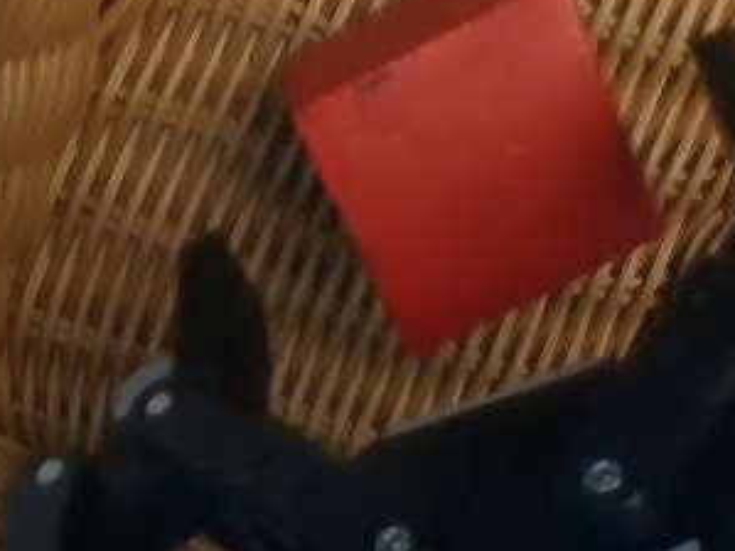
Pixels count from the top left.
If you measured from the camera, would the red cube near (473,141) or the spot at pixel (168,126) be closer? the red cube near (473,141)
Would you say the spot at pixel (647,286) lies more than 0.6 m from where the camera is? no
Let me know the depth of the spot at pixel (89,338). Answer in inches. about 12.4 in
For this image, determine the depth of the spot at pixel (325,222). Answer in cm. about 31.2 cm
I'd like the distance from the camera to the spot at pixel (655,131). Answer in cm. about 31.8 cm
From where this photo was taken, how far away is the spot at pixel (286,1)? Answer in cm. about 29.9 cm
